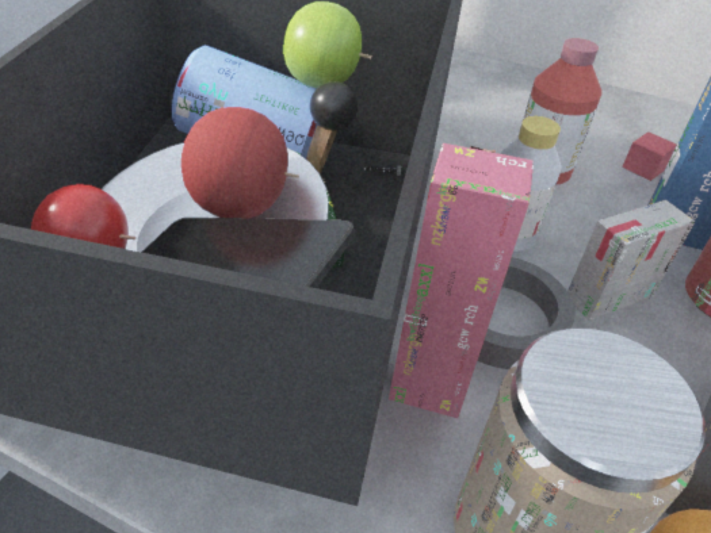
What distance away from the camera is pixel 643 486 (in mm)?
273

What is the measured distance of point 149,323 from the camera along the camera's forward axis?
1.050 feet

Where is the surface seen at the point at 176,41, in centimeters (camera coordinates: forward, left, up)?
(64.5, 18.2, 22.9)

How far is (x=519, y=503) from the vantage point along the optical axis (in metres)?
0.31

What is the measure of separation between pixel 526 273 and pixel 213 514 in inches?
11.94

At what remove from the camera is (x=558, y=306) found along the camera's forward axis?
505 millimetres

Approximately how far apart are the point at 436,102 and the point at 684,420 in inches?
9.38

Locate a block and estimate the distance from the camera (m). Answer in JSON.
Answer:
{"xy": [649, 156], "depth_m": 0.672}

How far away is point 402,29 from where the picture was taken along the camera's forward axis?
0.59 meters

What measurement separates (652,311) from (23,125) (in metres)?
0.51

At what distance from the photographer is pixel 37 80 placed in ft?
1.51

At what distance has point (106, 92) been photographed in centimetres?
56.0

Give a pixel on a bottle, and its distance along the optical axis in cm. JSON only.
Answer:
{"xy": [568, 99], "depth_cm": 60.2}

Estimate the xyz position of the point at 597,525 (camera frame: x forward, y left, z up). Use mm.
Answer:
(289, -105, -112)

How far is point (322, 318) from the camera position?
291 mm
